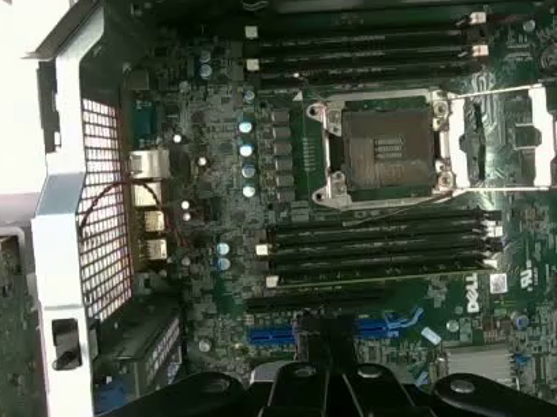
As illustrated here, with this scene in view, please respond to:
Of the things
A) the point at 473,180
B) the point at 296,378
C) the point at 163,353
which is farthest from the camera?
the point at 473,180

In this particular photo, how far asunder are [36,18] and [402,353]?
11.45 inches

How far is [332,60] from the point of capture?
343 mm

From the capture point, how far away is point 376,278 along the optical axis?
35.5 cm

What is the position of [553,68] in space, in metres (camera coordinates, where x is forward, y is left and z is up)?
(0.340, -0.181, 0.092)

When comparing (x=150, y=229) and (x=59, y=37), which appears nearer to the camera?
(x=59, y=37)

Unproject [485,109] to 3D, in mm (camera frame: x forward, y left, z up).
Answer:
(346, -137, 65)

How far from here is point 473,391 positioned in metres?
0.102

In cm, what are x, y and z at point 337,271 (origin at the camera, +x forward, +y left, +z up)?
(35.3, -3.9, -4.1)

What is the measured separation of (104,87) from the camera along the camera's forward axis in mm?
283

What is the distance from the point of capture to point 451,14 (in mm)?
337

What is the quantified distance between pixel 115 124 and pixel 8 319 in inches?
5.07

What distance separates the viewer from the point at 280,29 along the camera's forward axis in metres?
0.340

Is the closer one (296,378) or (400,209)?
(296,378)

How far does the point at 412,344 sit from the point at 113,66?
0.833 feet

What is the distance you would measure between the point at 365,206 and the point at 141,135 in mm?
150

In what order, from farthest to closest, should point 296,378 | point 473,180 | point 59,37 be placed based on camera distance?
point 473,180 → point 59,37 → point 296,378

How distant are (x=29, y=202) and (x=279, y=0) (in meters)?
0.216

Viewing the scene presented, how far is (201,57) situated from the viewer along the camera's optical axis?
0.342 metres

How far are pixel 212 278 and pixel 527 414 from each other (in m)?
0.279

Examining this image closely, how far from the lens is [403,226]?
35.1cm

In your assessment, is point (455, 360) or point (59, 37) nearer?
point (59, 37)

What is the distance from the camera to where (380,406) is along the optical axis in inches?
3.81
